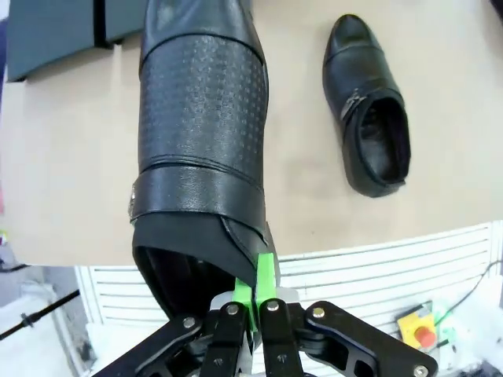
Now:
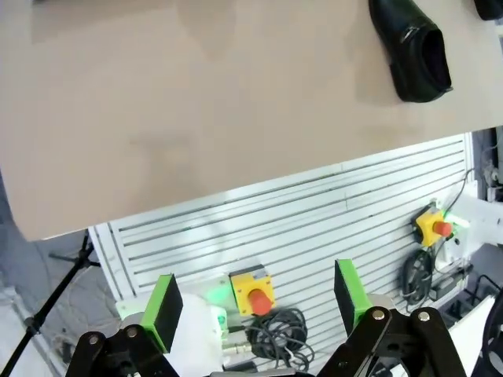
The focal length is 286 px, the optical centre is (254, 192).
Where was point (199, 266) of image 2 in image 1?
[152, 316]
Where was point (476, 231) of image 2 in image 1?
[473, 344]
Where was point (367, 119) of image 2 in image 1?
[298, 214]
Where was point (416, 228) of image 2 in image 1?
[398, 329]
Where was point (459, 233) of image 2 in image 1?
[456, 341]
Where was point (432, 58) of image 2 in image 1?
[393, 136]
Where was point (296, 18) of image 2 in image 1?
hidden
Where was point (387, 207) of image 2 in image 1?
[362, 302]
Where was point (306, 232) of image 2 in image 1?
hidden
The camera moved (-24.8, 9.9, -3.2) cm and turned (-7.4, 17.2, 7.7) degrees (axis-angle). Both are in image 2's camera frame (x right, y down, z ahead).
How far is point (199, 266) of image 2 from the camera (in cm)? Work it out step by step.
In image 1: (152, 316)
Lens distortion: too large to triangulate
Estimated depth: about 54.8 cm
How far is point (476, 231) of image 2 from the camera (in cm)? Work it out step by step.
In image 1: (473, 344)
Lens distortion: too large to triangulate
Estimated depth: about 60.4 cm
